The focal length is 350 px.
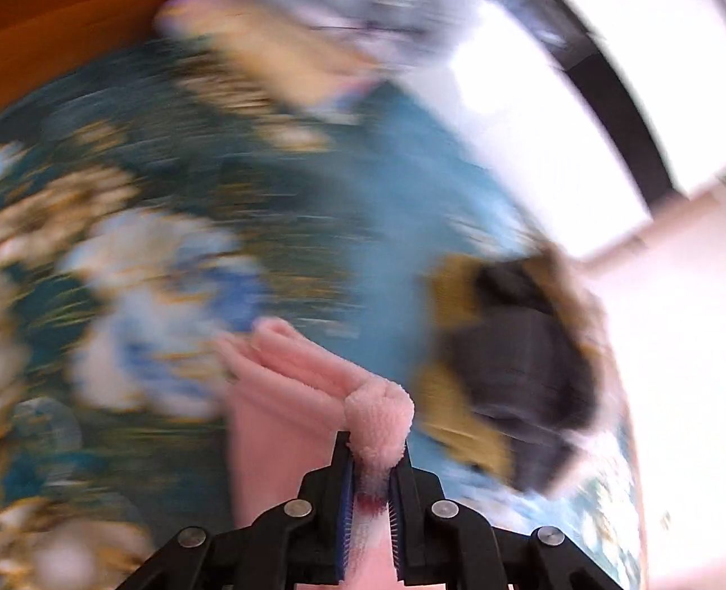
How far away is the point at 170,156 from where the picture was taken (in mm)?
335

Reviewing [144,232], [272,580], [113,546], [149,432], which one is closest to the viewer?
[272,580]

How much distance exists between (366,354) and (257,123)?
37.8 cm

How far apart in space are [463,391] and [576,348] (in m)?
0.13

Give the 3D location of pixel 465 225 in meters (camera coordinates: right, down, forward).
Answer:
(0.228, -0.160, 0.745)

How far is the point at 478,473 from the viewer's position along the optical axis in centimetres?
37.5

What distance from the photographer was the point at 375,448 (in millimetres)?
95

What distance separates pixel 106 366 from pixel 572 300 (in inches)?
17.78

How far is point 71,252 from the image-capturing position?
0.22 m

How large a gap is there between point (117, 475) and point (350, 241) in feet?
1.22

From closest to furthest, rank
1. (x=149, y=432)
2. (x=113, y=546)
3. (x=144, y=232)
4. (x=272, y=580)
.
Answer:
(x=272, y=580) < (x=113, y=546) < (x=149, y=432) < (x=144, y=232)

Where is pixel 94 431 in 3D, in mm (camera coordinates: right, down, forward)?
(-188, 86, 174)

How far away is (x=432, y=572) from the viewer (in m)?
0.06

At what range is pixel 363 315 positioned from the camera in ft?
1.30

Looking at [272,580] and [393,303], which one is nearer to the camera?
[272,580]

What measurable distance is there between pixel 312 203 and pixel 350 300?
0.15m

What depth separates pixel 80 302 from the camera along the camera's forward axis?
0.683ft

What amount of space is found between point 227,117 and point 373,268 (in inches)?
12.10

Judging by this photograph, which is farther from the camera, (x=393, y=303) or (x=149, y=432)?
(x=393, y=303)

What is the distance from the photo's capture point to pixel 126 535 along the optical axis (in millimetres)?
149

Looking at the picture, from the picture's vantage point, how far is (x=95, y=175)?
26.0 cm

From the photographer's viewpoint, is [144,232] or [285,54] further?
[285,54]

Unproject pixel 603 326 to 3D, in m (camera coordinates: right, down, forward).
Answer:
(0.289, 0.027, 0.345)
